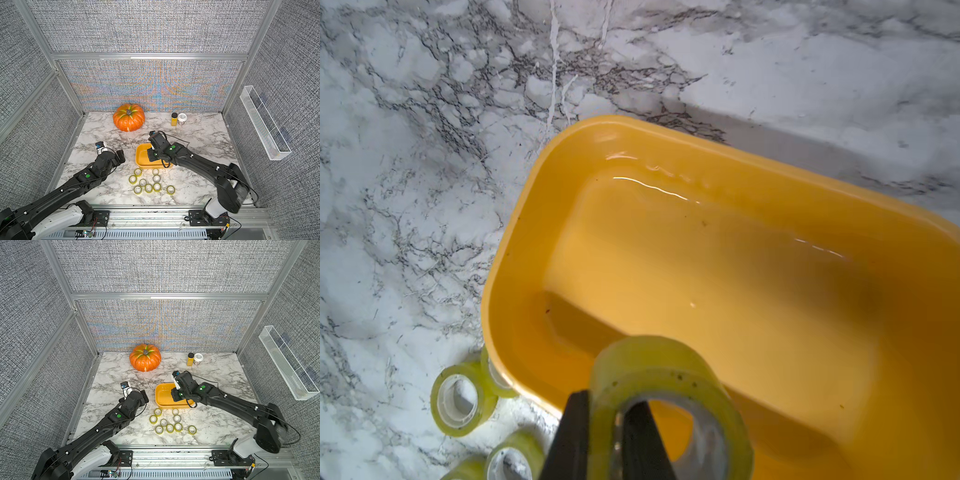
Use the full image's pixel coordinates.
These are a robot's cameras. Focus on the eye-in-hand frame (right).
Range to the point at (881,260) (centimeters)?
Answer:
I'd say 20.7cm.
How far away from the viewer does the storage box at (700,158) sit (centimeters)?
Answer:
Looks like 19.0cm.
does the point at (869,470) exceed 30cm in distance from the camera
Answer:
No.
